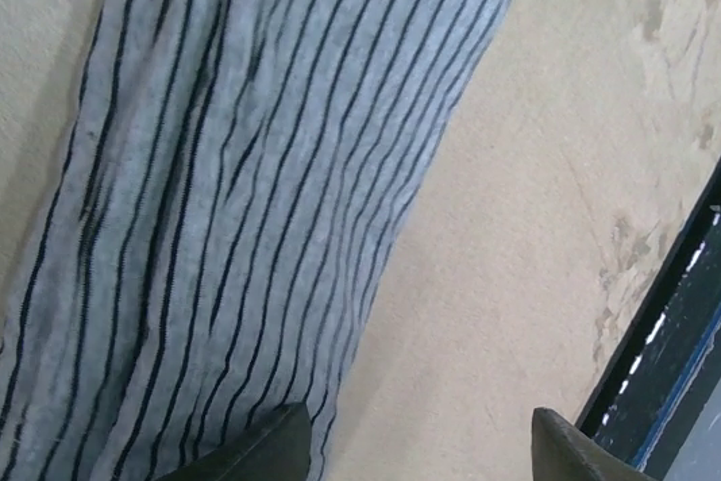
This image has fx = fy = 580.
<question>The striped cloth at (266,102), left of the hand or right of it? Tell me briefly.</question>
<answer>To line up with the striped cloth at (266,102), the gripper must shift left.</answer>
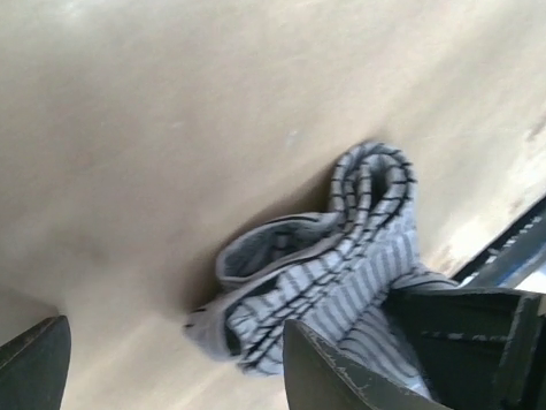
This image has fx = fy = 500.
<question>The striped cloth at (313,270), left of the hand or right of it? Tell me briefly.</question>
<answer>To line up with the striped cloth at (313,270), the gripper must shift right.</answer>
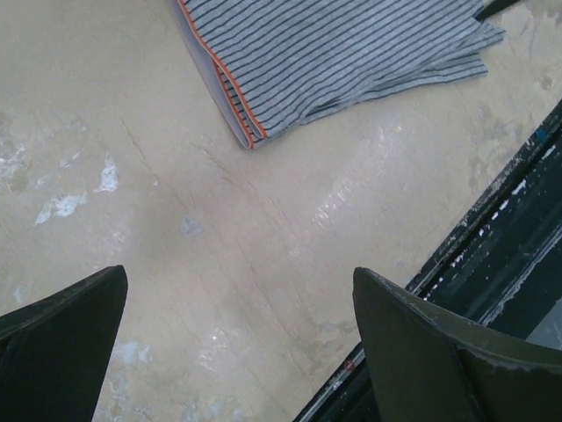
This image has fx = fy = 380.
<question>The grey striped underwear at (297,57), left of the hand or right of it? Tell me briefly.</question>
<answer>To line up with the grey striped underwear at (297,57), the gripper must shift right.</answer>
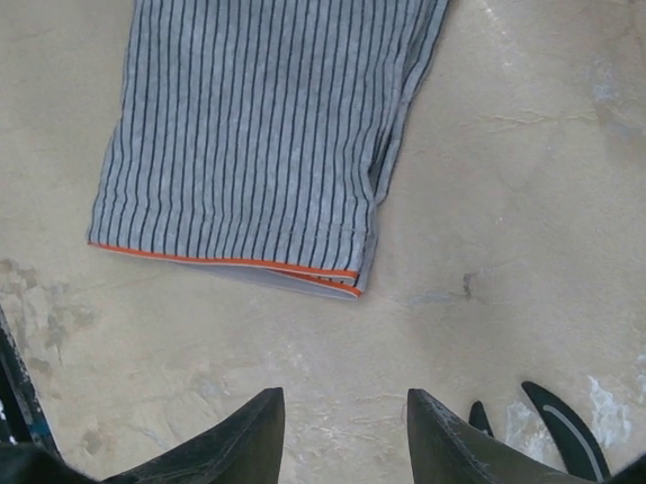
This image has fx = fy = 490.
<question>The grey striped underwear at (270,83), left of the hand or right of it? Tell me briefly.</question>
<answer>To line up with the grey striped underwear at (270,83), the gripper must shift left.</answer>
